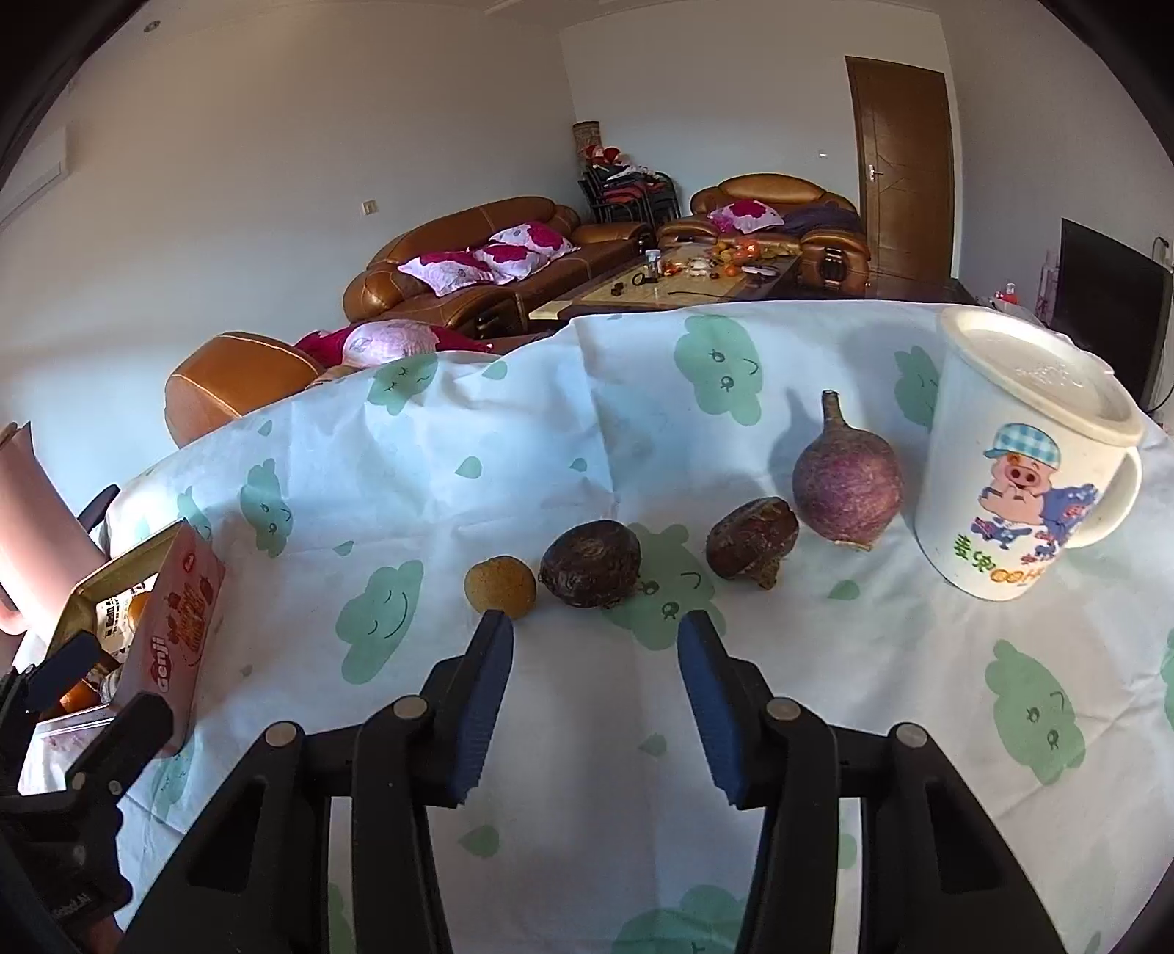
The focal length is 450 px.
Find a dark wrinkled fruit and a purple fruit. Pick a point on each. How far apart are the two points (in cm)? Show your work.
Dark wrinkled fruit: at (588, 568), depth ≈ 16.3 cm
Purple fruit: at (845, 481), depth ≈ 14.9 cm
Gap across the image ≈ 10.1 cm
Depth gap = 16.3 - 14.9 = 1.4 cm
Straight-line distance = sqrt(gap across the image^2 + depth gap^2) = sqrt(10.1^2 + 1.4^2) = 10.2 cm
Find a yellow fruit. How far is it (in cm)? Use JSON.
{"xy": [503, 584], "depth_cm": 16.5}
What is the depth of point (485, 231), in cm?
248.8
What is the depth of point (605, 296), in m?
1.534
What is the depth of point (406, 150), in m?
2.053
